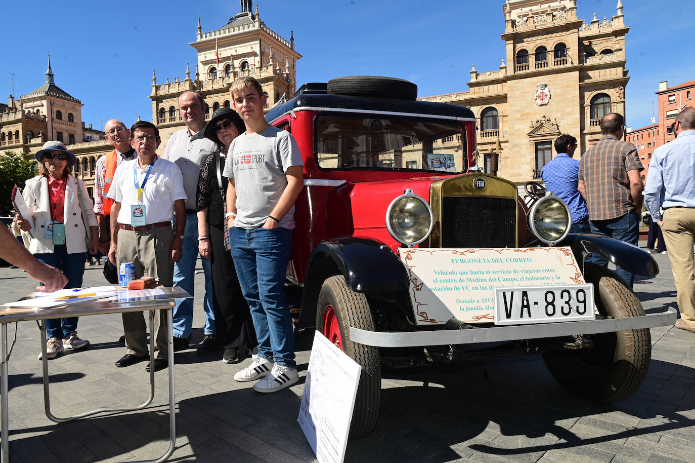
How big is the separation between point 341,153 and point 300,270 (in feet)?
3.36

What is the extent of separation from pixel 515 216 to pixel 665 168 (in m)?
2.59

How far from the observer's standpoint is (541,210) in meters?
2.84

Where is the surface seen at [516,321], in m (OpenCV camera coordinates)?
(0.82, 0.44, 2.21)

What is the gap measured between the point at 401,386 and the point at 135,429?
5.51 feet

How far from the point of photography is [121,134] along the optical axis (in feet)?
14.3

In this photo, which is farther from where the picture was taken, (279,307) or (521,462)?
(279,307)

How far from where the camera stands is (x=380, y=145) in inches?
152

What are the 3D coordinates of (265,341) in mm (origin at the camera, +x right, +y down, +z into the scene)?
(-623, 833, 3438)

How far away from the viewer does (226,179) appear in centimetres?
383

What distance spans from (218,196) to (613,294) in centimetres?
301

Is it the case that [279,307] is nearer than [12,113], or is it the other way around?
[279,307]

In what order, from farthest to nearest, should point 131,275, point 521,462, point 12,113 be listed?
1. point 12,113
2. point 131,275
3. point 521,462

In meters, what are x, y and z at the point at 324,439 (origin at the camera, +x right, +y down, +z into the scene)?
(-0.10, 0.95, 2.07)

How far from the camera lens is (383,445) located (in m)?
2.29

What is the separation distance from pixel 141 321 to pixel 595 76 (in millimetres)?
35164

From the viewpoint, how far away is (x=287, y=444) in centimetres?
231

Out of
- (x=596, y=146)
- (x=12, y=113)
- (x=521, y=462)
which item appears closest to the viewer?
(x=521, y=462)

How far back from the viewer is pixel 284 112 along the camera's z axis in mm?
4020

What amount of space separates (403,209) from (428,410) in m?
1.21

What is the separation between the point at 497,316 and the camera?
2.20 meters

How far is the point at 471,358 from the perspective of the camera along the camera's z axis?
7.50ft

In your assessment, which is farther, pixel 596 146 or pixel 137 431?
pixel 596 146
